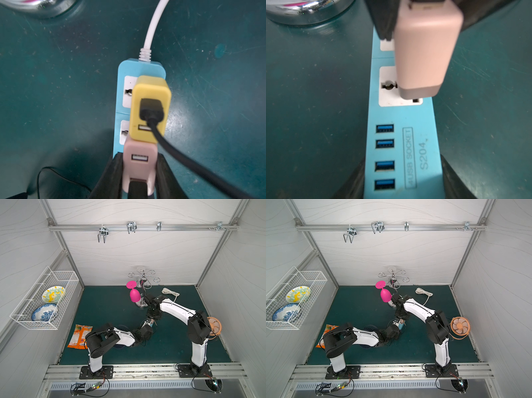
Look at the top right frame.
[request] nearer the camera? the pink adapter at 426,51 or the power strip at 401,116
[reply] Of the pink adapter at 426,51 and the power strip at 401,116, nearest the camera position is the pink adapter.
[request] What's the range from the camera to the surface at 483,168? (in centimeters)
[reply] Looking through the camera, the surface at 483,168 is about 9.3 centimeters away.
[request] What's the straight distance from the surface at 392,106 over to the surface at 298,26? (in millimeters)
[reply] From the surface at 392,106 to the surface at 298,26 it is 180 millimeters.
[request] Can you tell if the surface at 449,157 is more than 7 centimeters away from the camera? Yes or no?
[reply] yes
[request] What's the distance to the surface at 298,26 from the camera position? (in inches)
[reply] The depth of the surface at 298,26 is 6.2 inches.
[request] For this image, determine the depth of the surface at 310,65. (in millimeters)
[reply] The distance between the lens and the surface at 310,65 is 133 millimeters.
